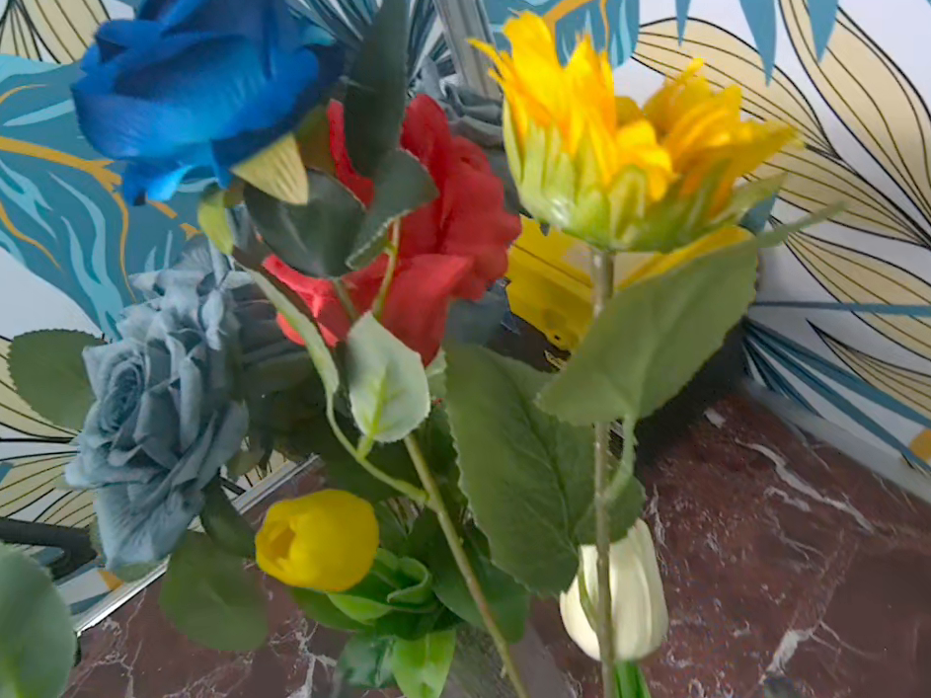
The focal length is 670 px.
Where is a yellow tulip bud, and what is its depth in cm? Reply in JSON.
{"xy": [316, 539], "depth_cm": 22.2}
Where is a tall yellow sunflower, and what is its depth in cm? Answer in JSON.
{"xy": [622, 140], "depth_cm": 14.1}
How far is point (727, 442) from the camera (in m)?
0.61
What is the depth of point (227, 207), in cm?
18.5
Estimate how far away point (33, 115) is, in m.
0.54
